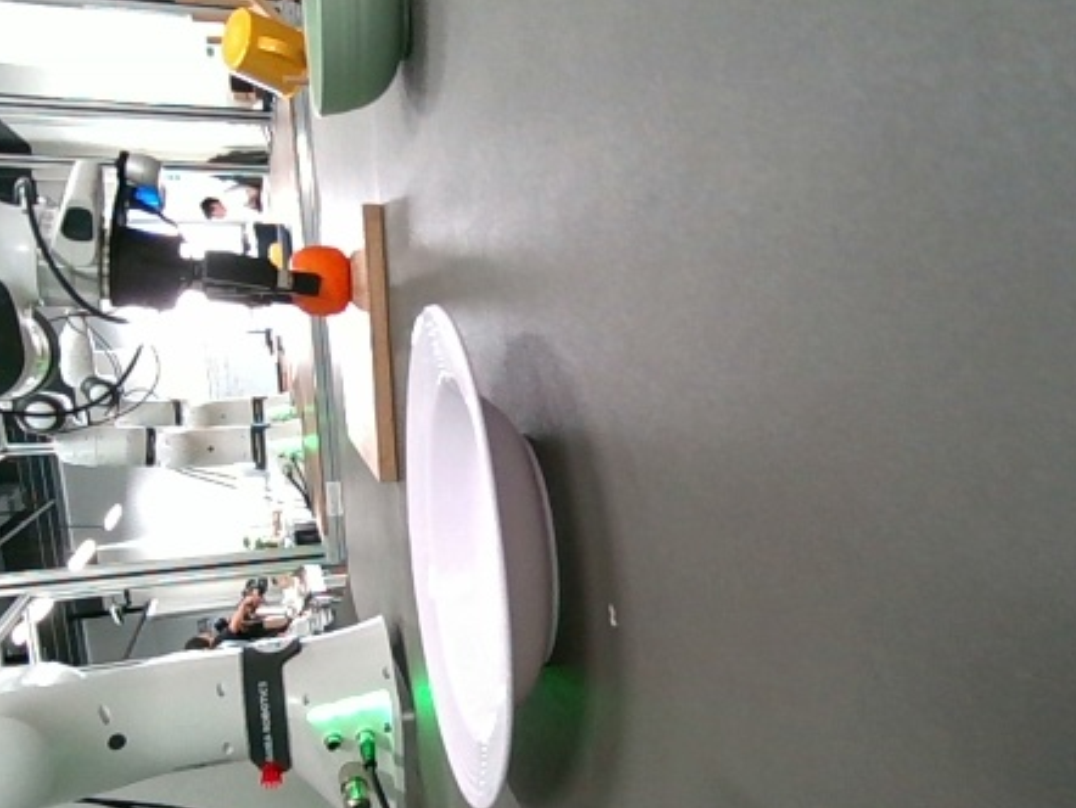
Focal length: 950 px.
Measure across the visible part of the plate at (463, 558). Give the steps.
True size ≈ 15.9 cm
Edges: (468, 361), (501, 788)
Size in the image = √((501 − 468)² + (788 − 361)²) = 428 px
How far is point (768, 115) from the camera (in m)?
0.200
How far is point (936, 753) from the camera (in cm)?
16.6
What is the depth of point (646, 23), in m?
0.254
